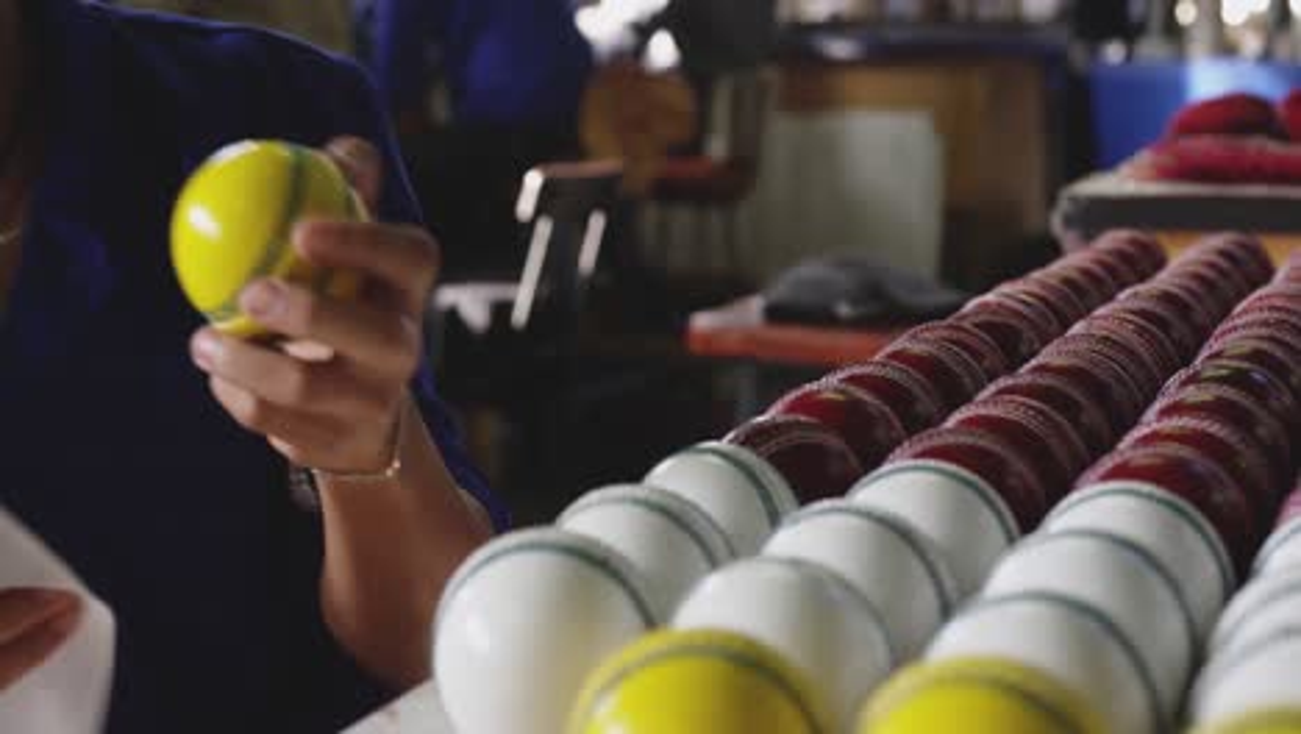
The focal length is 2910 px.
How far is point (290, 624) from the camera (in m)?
1.45
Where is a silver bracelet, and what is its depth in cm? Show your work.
Pixel: (379, 474)
Edges: (315, 479), (404, 437)
Apparent size = sqrt((404 - 315)**2 + (479 - 437)**2) = 98 px
Real size ~ 4.3 cm
Depth = focal length * real size / apparent size = 2910 * 4.3 / 98 = 127.7 cm
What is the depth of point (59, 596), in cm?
114.3
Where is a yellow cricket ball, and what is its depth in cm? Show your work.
Pixel: (254, 226)
Edges: (187, 296), (323, 154)
Apparent size = sqrt((323 - 187)**2 + (296 - 154)**2) = 197 px
Real size ~ 7.5 cm
Depth = focal length * real size / apparent size = 2910 * 7.5 / 197 = 110.8 cm
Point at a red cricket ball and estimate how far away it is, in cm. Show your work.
Pixel: (1188, 487)
Edges: (1116, 451), (1255, 526)
Apparent size = sqrt((1255 - 1116)**2 + (526 - 451)**2) = 158 px
Real size ~ 6.1 cm
Depth = focal length * real size / apparent size = 2910 * 6.1 / 158 = 112.3 cm
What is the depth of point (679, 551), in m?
1.07
